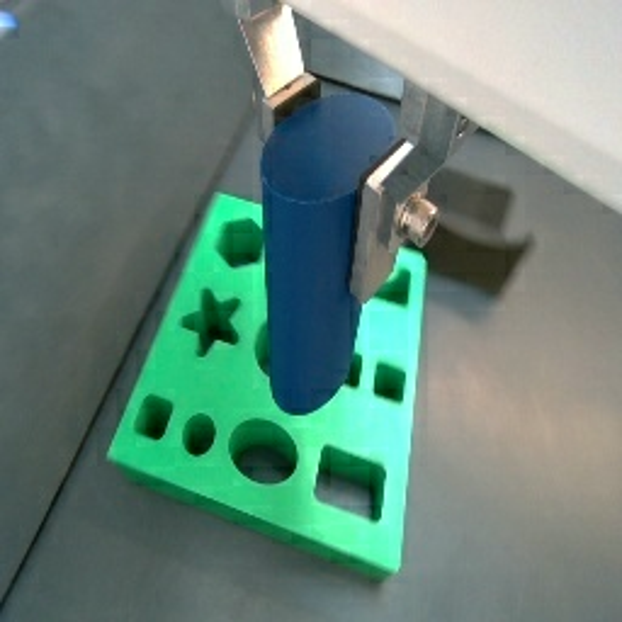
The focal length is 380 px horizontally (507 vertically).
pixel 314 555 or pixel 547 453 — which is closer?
pixel 314 555

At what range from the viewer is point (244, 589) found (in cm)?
30.2

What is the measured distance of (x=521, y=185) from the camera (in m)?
0.523

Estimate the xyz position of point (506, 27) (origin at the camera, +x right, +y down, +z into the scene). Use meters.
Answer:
(0.033, -0.035, 0.061)

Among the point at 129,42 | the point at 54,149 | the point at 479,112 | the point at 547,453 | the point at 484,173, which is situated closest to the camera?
the point at 479,112

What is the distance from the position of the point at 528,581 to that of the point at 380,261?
30.8 centimetres

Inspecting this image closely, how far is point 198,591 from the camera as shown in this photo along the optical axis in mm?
300

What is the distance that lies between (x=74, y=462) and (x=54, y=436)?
0.029 meters

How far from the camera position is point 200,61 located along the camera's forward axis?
0.486m

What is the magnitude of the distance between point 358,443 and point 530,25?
27.2 cm

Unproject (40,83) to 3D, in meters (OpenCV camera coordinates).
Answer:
(-0.231, -0.151, 0.331)

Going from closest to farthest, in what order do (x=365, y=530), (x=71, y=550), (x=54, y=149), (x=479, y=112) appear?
(x=479, y=112), (x=365, y=530), (x=71, y=550), (x=54, y=149)

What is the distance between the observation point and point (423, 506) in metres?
0.336

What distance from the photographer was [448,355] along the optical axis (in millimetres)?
402

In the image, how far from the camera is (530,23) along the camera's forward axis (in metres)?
0.059

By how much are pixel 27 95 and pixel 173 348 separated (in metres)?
0.203

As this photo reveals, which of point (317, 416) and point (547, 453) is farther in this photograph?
point (547, 453)

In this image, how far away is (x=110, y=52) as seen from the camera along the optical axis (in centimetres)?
38.4

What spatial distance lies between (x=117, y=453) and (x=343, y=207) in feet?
0.851

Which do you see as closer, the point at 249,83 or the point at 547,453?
the point at 547,453

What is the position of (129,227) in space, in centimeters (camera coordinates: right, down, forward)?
(-18.0, -6.7, 39.2)

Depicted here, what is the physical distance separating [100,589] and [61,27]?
37.0cm

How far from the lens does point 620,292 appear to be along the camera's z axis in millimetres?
451
